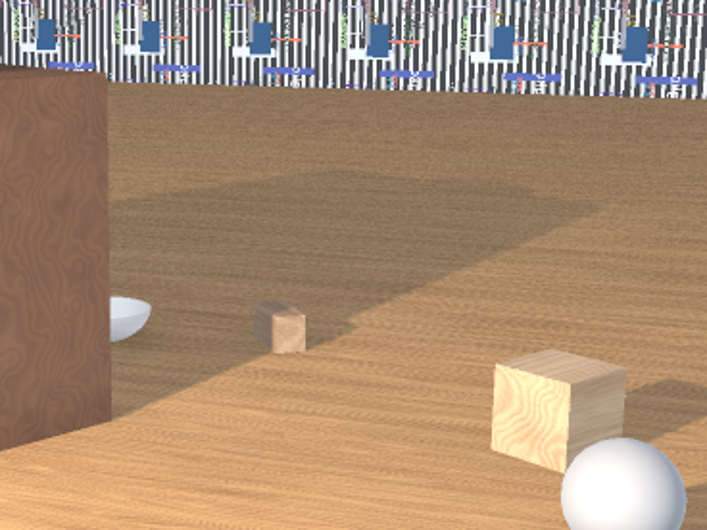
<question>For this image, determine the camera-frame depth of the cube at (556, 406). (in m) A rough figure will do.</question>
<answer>0.95 meters</answer>
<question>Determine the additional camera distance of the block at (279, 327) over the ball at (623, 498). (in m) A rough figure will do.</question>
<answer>0.42 meters</answer>
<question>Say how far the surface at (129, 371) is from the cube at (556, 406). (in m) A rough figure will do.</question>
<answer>0.37 meters</answer>
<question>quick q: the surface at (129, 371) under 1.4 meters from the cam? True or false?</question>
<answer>true</answer>
